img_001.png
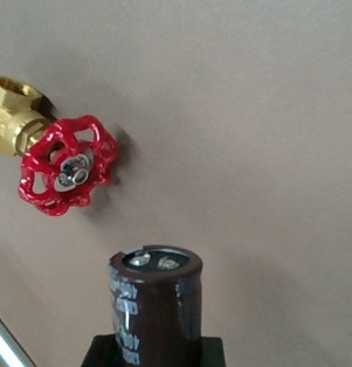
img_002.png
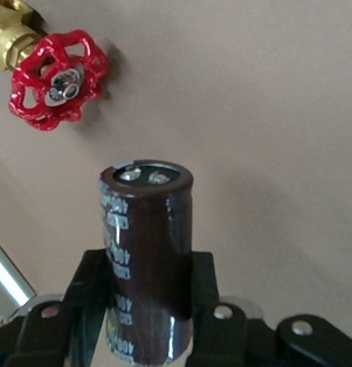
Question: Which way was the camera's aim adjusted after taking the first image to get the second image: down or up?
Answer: down

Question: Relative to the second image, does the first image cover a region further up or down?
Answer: up

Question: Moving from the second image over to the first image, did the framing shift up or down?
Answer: up

